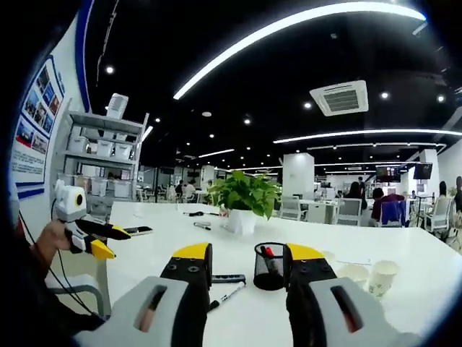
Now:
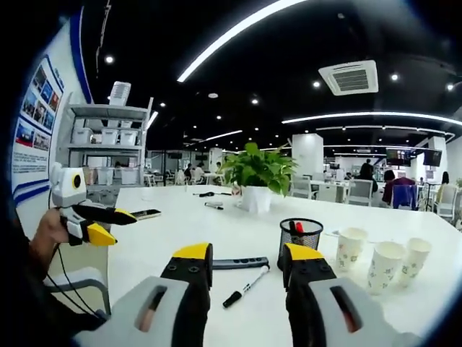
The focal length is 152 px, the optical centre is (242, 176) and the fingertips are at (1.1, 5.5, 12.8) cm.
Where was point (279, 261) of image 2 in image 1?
[255, 278]
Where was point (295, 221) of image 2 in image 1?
[266, 246]
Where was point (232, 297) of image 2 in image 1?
[212, 304]
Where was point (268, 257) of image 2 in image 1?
[245, 275]
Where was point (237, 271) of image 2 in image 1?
[217, 285]
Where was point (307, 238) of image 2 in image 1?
[277, 261]
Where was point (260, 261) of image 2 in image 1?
[238, 277]
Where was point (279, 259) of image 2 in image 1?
[255, 277]
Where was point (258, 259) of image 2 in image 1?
[237, 275]
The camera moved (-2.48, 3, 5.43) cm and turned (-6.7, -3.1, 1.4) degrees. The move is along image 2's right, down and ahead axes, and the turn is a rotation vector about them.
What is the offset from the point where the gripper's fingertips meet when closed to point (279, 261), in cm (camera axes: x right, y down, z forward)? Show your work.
Match in image 1: (255, 278)
Lens distortion: too large to triangulate
Depth ~ 27.7 cm
Right of the camera ~ 7.8 cm
Down from the camera ~ 17.7 cm
Offset = (right, down, depth) - fingertips = (7.8, 17.7, 27.7) - (1.1, 5.5, 12.8) = (6.7, 12.2, 14.9) cm
Between the fingers? no
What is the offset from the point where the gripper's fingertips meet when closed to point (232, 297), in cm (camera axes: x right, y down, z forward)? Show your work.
Match in image 1: (212, 304)
Lens distortion: too large to triangulate
Depth ~ 17.6 cm
Right of the camera ~ -1.5 cm
Down from the camera ~ 18.2 cm
Offset = (right, down, depth) - fingertips = (-1.5, 18.2, 17.6) - (1.1, 5.5, 12.8) = (-2.6, 12.7, 4.8) cm
Between the fingers? no
